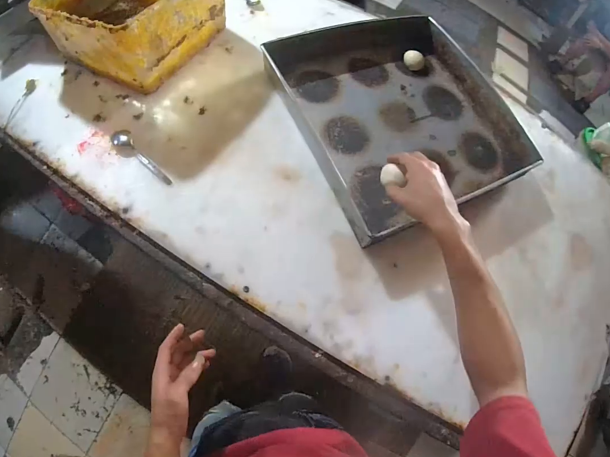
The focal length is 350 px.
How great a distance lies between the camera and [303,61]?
650 millimetres

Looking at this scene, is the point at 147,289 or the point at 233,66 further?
the point at 147,289

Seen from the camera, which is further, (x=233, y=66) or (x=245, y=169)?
(x=233, y=66)

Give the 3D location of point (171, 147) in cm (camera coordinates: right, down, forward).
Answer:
(-23.0, -14.6, 57.0)

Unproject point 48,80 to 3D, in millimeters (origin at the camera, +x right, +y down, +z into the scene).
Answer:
(-578, -363, 595)

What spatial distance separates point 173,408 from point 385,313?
33.3cm

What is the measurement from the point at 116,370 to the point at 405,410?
1.271 m

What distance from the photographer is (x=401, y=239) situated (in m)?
0.558

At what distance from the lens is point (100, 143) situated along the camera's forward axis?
556 millimetres

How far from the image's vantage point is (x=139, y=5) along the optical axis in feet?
2.125

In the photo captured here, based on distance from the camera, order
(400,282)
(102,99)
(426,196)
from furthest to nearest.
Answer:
1. (102,99)
2. (400,282)
3. (426,196)

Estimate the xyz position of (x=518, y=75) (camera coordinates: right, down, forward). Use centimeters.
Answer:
(151.6, -109.1, 195.6)

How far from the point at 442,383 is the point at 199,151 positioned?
55.7 centimetres

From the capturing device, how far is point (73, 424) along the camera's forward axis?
115.1 cm

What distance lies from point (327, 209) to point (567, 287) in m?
0.511

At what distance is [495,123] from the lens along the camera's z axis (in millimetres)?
643

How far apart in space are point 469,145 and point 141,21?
626 millimetres

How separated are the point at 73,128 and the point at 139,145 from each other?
0.170 m

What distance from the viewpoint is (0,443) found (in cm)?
103.7

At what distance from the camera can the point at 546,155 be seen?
0.645 meters

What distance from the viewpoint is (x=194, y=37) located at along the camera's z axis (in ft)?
1.946

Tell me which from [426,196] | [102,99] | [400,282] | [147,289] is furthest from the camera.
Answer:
[147,289]

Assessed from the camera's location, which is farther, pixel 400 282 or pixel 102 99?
pixel 102 99
